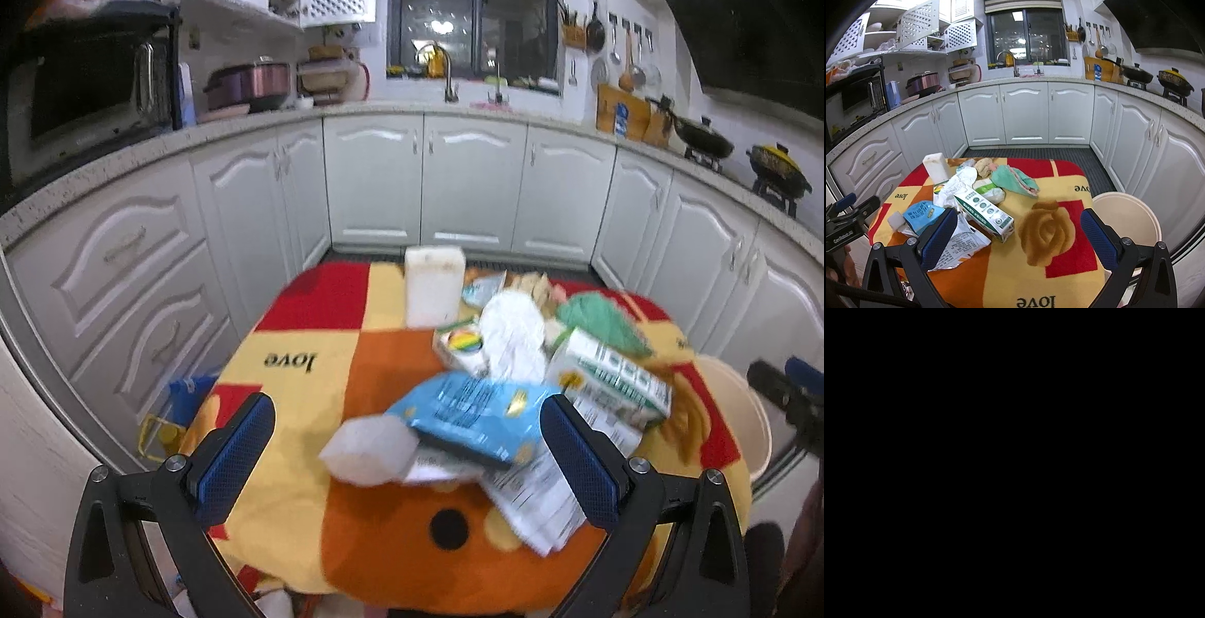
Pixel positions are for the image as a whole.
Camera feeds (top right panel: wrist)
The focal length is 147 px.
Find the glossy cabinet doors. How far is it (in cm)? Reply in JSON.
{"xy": [1026, 114], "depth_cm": 136.9}
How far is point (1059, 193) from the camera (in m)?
0.32
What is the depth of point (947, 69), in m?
1.42
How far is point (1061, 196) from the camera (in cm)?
30.6
